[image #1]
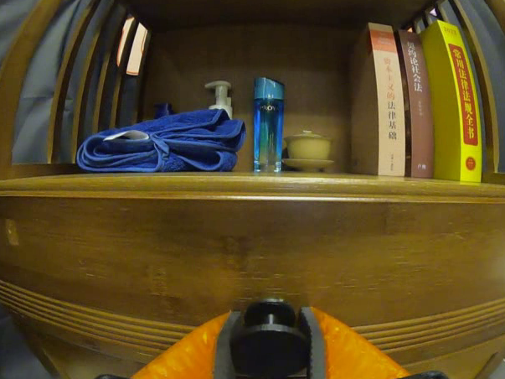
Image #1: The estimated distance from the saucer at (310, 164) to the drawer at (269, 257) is 31.8 cm.
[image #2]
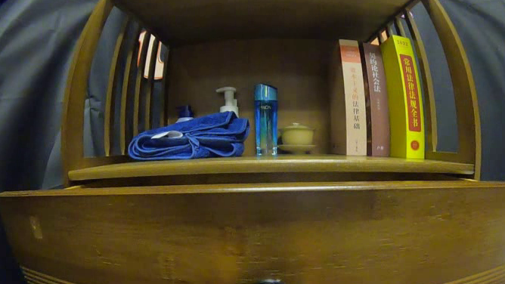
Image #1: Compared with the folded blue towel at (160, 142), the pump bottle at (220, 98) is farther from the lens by 23.0 cm.
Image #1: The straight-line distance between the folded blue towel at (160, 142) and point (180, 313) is 18.3 cm.
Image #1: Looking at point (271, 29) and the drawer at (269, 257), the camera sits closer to the drawer at (269, 257).
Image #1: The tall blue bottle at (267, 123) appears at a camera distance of 46.1 cm.
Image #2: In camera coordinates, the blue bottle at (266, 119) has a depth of 57.4 cm.
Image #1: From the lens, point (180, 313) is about 14.6 cm away.
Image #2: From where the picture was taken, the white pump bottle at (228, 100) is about 60.6 cm away.
